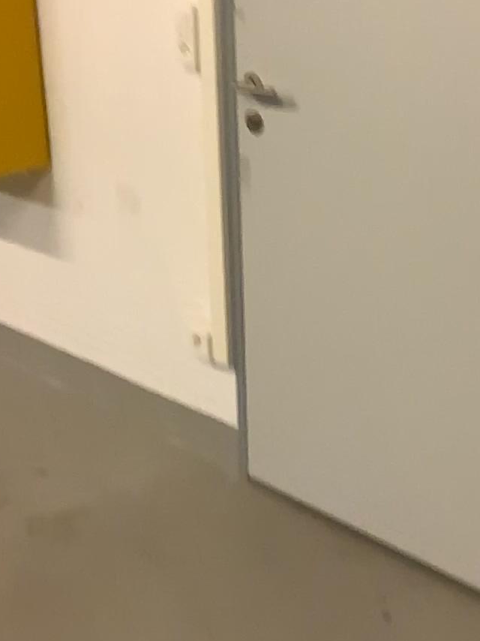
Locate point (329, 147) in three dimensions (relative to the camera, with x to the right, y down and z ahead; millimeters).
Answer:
(192, -370, 2537)

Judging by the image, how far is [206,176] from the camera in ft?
9.46

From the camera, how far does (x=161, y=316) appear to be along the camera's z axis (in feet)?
10.5

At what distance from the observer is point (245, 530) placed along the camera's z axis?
2.86 meters

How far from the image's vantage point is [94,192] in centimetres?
328

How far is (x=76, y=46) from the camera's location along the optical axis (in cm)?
314

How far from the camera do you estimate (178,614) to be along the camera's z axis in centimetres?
256

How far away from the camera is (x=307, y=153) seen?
102 inches

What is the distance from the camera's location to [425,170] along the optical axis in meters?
2.35

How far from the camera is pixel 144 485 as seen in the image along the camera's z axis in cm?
306
